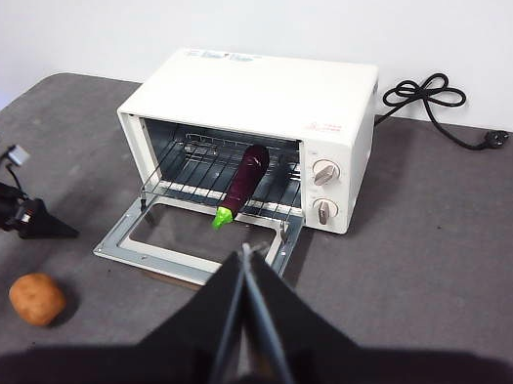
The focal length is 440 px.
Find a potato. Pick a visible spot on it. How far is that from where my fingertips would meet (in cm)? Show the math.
Where the fingertips would meet: at (249, 282), depth ≈ 12.3 cm
Potato: at (37, 299), depth ≈ 61.2 cm
Ahead = object depth - fingertip depth = 61.2 - 12.3 = 48.9 cm
Right of the fingertips ≈ -29.0 cm
Down from the fingertips ≈ 14.0 cm
Straight-line distance = sqrt(ahead^2 + right^2 + down^2) = sqrt(48.9^2 + (-29.0)^2 + 14.0^2) = 58.6 cm
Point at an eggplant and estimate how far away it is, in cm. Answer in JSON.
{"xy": [254, 162], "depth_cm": 67.9}
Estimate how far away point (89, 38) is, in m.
1.101
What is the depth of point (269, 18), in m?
0.888
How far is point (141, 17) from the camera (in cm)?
100.2
